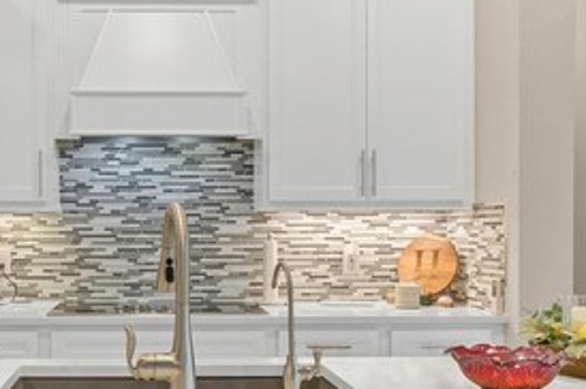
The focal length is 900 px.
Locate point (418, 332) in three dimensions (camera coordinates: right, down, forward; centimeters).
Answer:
(51, 58, 384)

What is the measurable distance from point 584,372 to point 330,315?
5.54 ft

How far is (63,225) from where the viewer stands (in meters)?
4.19

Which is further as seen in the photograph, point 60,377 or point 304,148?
point 304,148

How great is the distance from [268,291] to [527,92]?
1410 mm

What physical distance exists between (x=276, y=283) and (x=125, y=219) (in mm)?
780

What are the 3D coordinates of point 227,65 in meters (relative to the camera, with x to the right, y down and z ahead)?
(-0.29, -0.56, 3.99)

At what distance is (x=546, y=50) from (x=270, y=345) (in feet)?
5.23

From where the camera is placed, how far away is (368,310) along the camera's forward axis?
3.94 m

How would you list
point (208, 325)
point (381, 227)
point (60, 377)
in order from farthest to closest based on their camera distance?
point (381, 227) → point (208, 325) → point (60, 377)

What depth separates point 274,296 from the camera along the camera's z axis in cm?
424

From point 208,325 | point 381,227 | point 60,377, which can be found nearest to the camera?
point 60,377

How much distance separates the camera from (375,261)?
4.42 meters

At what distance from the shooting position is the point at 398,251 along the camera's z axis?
4438 mm

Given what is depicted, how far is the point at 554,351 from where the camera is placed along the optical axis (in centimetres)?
210

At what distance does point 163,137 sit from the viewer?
4240 millimetres

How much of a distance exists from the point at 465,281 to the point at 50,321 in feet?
6.33

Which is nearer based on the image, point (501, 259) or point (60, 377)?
point (60, 377)

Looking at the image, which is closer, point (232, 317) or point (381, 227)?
point (232, 317)

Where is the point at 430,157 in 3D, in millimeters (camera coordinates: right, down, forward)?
(593, -158, 4137)

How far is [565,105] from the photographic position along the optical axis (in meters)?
3.79

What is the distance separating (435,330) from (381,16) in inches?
54.7

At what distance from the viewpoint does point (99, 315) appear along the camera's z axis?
3.68 metres
